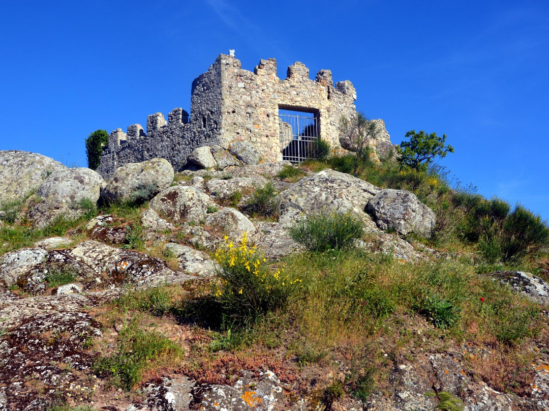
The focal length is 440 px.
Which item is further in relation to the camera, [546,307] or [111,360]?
[546,307]

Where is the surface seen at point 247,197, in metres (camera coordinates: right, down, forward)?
(-0.84, -0.25, 13.91)

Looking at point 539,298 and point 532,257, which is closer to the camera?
point 539,298

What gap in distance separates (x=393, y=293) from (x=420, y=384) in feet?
5.62

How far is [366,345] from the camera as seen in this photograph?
19.7 feet

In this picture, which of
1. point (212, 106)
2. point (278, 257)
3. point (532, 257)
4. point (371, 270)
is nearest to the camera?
point (371, 270)

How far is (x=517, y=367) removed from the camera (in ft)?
20.5

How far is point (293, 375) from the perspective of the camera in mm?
5477

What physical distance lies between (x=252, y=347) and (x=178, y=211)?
6755mm

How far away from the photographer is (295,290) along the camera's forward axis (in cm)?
669

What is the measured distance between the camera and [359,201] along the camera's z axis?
13.3 meters

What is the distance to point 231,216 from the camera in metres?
11.5

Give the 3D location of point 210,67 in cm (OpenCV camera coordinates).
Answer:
(-287, -613, 1970)

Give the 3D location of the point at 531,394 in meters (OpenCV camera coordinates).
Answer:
(3.40, 2.51, 5.85)

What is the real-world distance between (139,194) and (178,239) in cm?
267

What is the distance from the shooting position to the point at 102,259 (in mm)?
8773

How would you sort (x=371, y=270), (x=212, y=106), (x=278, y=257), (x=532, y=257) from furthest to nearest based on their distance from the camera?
1. (x=212, y=106)
2. (x=532, y=257)
3. (x=278, y=257)
4. (x=371, y=270)

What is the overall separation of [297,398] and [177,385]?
4.63 feet

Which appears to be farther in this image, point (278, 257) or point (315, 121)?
point (315, 121)

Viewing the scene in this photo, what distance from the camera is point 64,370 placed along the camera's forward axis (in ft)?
16.8

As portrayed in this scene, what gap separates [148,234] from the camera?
10.8 m

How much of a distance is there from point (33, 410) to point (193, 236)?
6498 millimetres

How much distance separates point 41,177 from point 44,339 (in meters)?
10.5
